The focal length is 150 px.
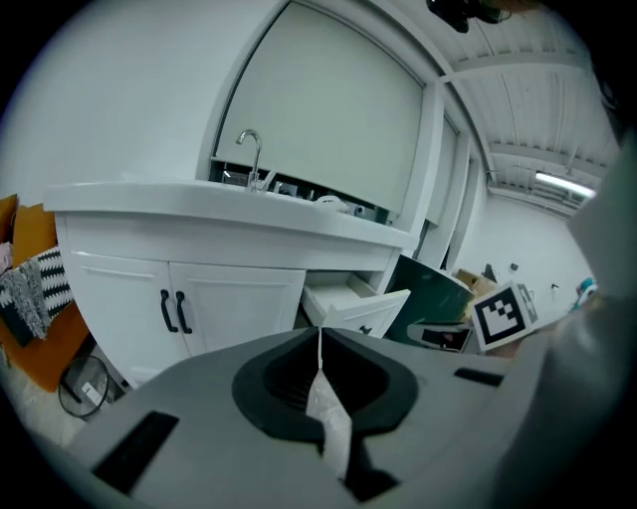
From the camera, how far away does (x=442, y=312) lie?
71.4 cm

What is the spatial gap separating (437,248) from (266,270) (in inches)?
94.17

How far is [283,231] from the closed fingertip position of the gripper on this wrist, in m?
0.23

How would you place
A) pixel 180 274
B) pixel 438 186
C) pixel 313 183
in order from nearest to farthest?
pixel 180 274
pixel 313 183
pixel 438 186

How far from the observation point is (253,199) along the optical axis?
0.722 feet

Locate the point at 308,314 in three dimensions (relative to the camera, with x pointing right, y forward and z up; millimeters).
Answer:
(-30, 412, -173)

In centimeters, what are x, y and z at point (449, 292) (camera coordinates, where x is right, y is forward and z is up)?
(72.6, 66.7, -21.4)

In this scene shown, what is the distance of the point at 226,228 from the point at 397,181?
147.5 centimetres

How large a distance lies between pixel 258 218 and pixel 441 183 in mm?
2358

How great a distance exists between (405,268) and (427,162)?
3.736 ft

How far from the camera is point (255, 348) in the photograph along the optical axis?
0.237 ft

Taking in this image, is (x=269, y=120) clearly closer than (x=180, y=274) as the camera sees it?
No

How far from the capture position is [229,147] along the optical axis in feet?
2.18

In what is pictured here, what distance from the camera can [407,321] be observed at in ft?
2.88

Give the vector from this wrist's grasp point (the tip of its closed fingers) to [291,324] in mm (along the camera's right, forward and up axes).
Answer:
(-87, 297, -150)

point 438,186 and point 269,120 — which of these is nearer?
point 269,120

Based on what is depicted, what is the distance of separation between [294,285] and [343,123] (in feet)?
3.74

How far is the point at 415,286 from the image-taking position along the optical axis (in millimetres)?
799

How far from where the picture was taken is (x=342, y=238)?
0.37 m

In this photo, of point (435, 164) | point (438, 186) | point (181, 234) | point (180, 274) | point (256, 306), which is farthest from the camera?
point (438, 186)

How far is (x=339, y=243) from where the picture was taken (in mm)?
372

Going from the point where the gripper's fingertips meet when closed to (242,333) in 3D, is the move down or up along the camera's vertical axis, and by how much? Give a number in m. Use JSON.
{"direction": "down", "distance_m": 0.160}

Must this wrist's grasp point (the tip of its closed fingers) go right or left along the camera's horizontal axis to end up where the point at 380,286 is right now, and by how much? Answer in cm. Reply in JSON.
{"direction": "right", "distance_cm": 21.7}

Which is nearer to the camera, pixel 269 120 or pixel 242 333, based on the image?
pixel 242 333

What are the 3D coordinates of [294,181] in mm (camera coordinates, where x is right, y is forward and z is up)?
(-175, 1012, 527)

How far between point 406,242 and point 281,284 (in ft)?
1.28

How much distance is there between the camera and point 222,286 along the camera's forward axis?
287 millimetres
